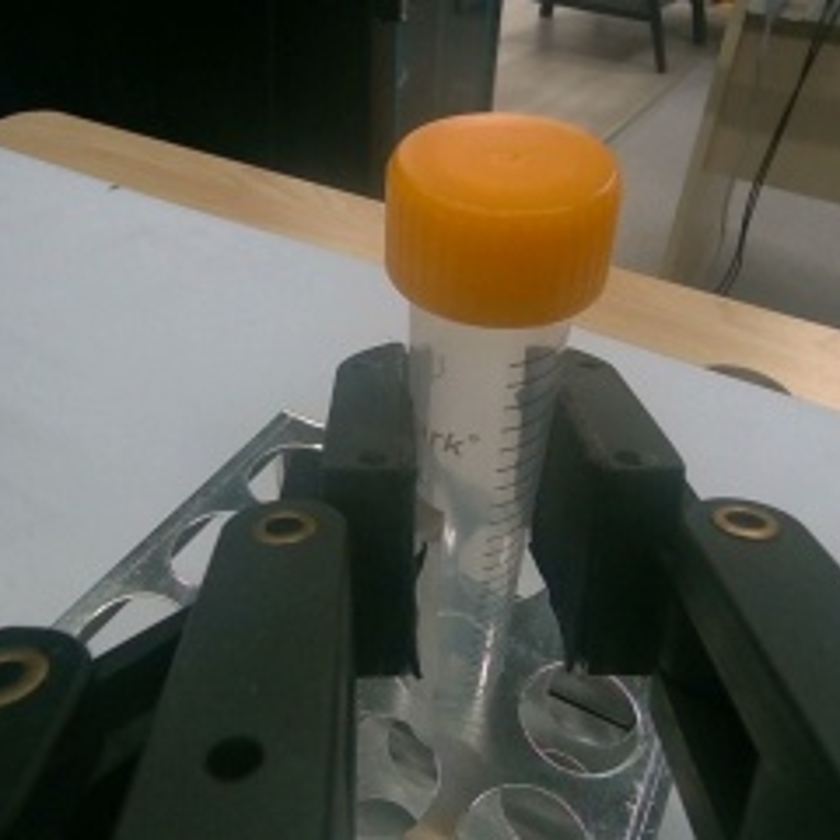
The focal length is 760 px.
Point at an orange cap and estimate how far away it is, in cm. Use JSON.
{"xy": [502, 180], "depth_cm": 5.8}
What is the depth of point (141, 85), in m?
1.366
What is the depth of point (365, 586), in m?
0.076
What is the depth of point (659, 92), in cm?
292.0
